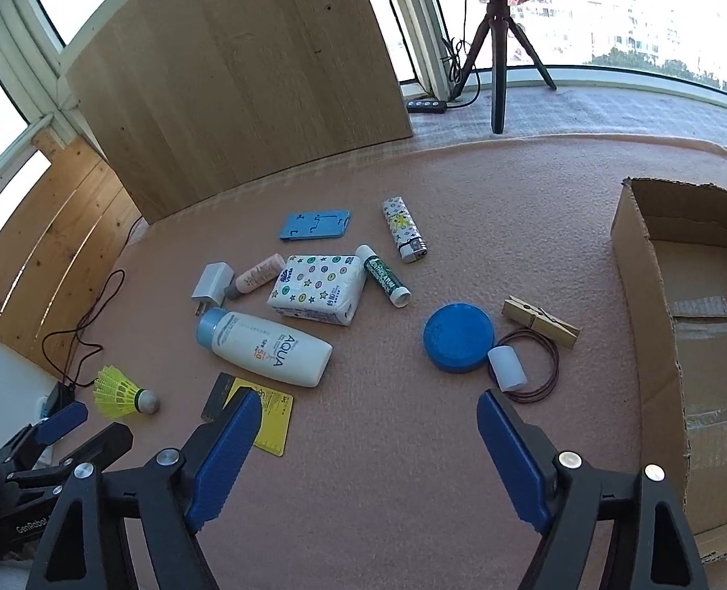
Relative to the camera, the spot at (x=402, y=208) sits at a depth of 30.7 cm.
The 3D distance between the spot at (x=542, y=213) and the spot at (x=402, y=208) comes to 13.4 cm.
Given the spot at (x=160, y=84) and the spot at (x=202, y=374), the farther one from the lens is the spot at (x=160, y=84).
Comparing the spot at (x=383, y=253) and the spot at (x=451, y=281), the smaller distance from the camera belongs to the spot at (x=451, y=281).
